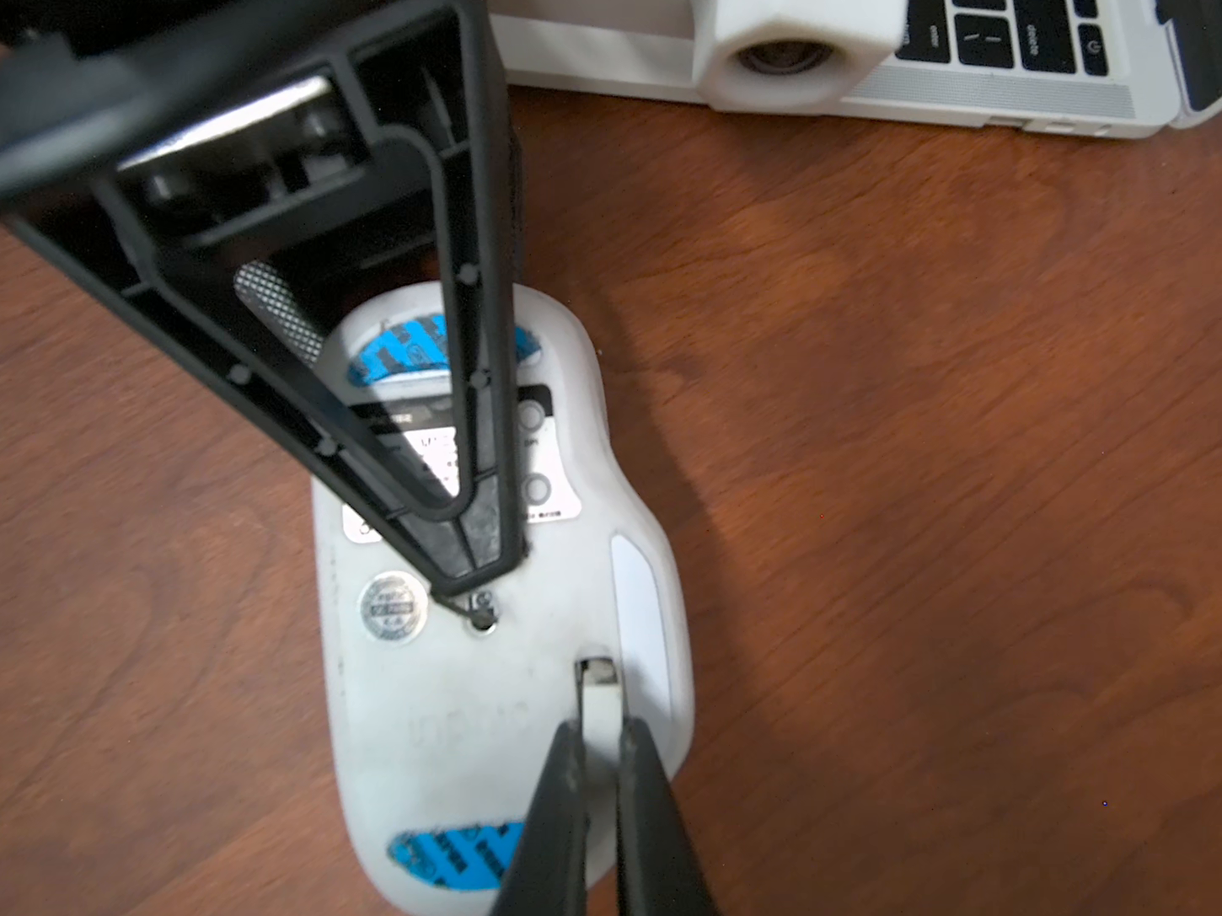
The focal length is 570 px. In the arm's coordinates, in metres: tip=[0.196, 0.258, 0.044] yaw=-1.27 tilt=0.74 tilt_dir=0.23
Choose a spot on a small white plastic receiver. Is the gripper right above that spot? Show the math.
Small white plastic receiver: pixel (596, 698)
Going straight down, the gripper lands at: (614, 757)
Gap right in the picture ≈ -0.003 m
Gap up in the picture ≈ 0.009 m
Picture right, in the arm's axes = (cos(yaw), sin(yaw)) = (cos(-1.27), sin(-1.27)) = (0.296, -0.955)
Picture up, in the arm's axes = (-sin(yaw), cos(yaw)) = (0.955, 0.296)
Move = gap right × picture right + gap up × picture up = -0.003 × (0.296, -0.955) + 0.009 × (0.955, 0.296) = (0.008, 0.006) m
New position = tip + move = (0.196, 0.258) + (0.008, 0.006) = (0.204, 0.264) m
Distance to move = √(0.008² + 0.006²) = 0.010 m
Lined up (within 0.02 m)? 0.010 < 0.02, so yes
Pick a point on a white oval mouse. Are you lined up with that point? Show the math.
White oval mouse: pixel (457, 724)
Going straight down, the gripper lands at: (614, 757)
Gap right in the picture ≈ -0.027 m
Gap up in the picture ≈ 0.004 m
Picture right, in the arm's axes = (cos(yaw), sin(yaw)) = (cos(-1.27), sin(-1.27)) = (0.296, -0.955)
Picture up, in the arm's axes = (-sin(yaw), cos(yaw)) = (0.955, 0.296)
Move = gap right × picture right + gap up × picture up = -0.027 × (0.296, -0.955) + 0.004 × (0.955, 0.296) = (-0.004, 0.027) m
New position = tip + move = (0.196, 0.258) + (-0.004, 0.027) = (0.192, 0.285) m
Distance to move = √((-0.004)² + 0.027²) = 0.027 m
Lined up (within 0.02 m)? 0.027 ≥ 0.02, so no
